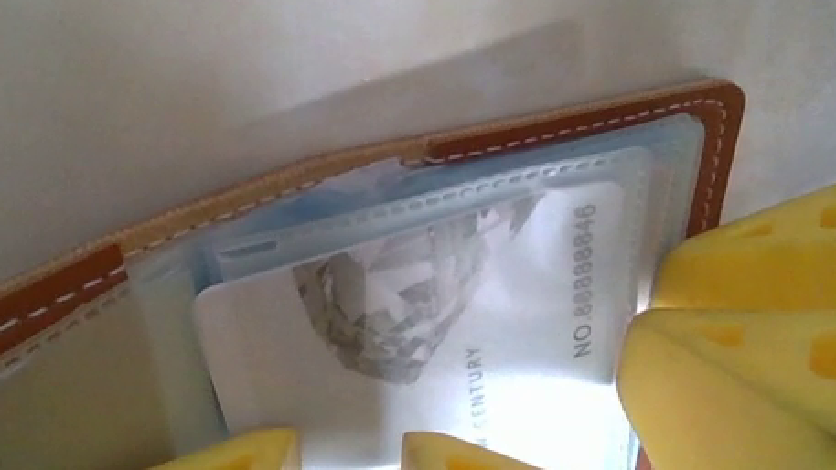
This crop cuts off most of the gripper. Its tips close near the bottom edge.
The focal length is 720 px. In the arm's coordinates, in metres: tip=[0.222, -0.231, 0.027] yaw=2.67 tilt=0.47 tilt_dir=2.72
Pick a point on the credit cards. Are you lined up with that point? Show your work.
Credit cards: at (447, 326)
Spot straight below the gripper: (338, 448)
Offset right in the picture ≈ 0.016 m
Offset up in the picture ≈ 0.015 m
Picture right, in the arm's axes = (cos(yaw), sin(yaw)) = (cos(2.67), sin(2.67)) = (-0.891, 0.454)
Picture up, in the arm's axes = (-sin(yaw), cos(yaw)) = (-0.454, -0.891)
Move = offset right × picture right + offset up × picture up = 0.016 × (-0.891, 0.454) + 0.015 × (-0.454, -0.891) = (-0.021, -0.006) m
Goal = tip + move = (0.222, -0.231) + (-0.021, -0.006) = (0.201, -0.237) m
Distance to move = √((-0.021)² + (-0.006)²) = 0.022 m
Lined up (within 0.02 m)? 0.022 ≥ 0.02, so no
